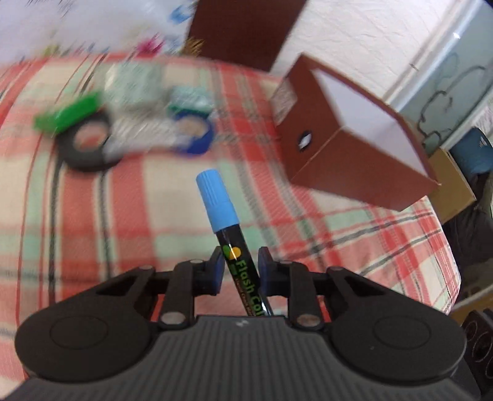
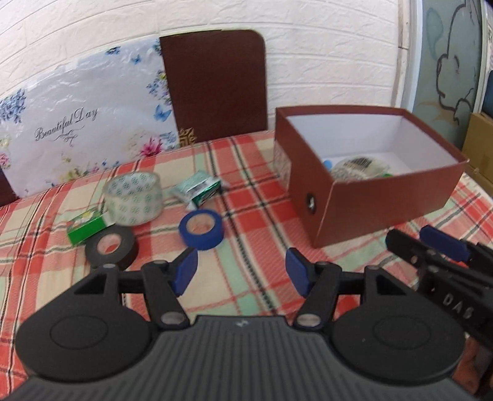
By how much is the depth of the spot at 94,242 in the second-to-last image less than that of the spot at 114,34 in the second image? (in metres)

0.15

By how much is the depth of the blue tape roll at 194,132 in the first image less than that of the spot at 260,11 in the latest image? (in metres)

0.12

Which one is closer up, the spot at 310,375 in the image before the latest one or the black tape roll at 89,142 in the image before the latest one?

spot at 310,375 in the image before the latest one

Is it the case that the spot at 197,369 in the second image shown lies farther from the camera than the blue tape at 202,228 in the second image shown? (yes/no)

No

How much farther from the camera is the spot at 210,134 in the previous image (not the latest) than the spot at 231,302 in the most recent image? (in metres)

0.03

